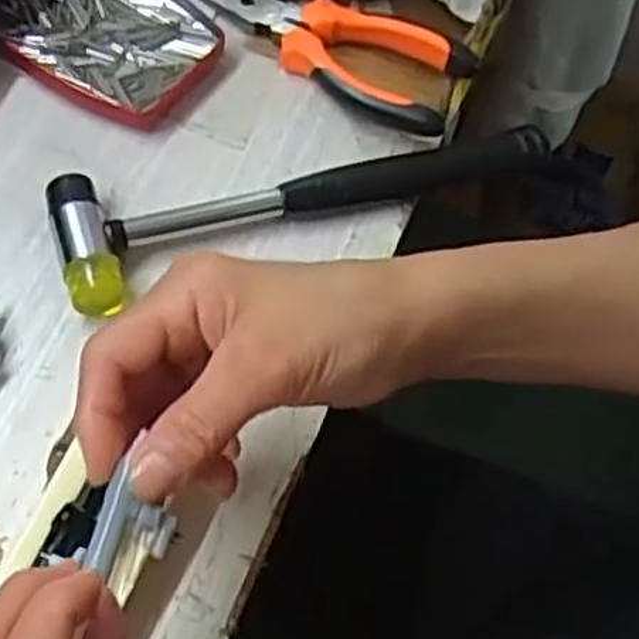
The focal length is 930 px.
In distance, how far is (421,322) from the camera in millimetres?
295

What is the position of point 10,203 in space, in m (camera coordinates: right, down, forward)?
(-0.143, -0.054, 0.414)

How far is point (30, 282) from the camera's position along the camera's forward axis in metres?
0.393

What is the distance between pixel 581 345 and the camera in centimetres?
33.8

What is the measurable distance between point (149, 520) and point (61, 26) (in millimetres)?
286

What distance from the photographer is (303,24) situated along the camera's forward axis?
1.532 feet

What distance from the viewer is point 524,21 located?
55.4cm

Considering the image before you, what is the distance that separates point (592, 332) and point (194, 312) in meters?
0.141

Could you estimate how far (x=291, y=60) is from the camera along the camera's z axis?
0.461 meters

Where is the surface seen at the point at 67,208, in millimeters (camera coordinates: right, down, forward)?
(-109, -48, 390)

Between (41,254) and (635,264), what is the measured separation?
0.237 meters

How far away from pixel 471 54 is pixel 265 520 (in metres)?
0.246

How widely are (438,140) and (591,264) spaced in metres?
0.137

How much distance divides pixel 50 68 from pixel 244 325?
0.769 feet

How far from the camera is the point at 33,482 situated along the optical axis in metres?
0.357

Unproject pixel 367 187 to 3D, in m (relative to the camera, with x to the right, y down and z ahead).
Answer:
(0.021, -0.061, 0.435)

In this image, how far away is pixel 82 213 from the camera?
1.276ft

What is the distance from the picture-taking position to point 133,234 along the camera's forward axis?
0.400 meters
